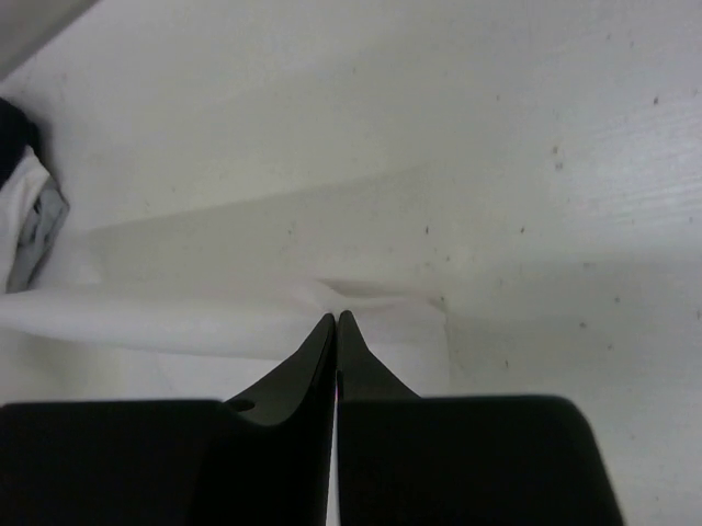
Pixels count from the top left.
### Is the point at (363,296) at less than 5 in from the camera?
No

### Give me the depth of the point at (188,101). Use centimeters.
35.3 cm

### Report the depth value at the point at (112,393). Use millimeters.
443 mm

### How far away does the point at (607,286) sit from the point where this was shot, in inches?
8.0 in

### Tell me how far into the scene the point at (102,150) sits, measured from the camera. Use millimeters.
424 mm

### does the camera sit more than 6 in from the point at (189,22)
Yes

